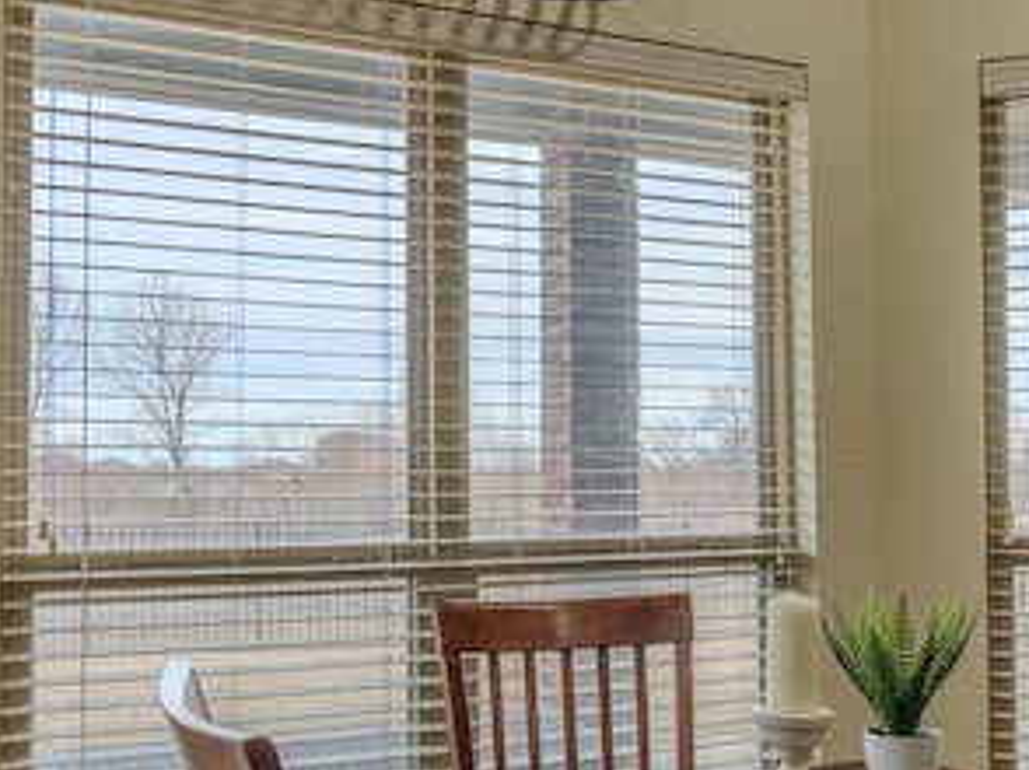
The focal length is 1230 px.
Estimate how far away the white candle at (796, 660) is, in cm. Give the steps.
Edges: (791, 590), (793, 715)
Real size ≈ 13.3 cm
Size in pixels = √((793 - 791)² + (715 - 590)²) = 125 px
Distance = focal length · real size / size in pixels = 1230 · 13.3 / 125 = 130.9 cm
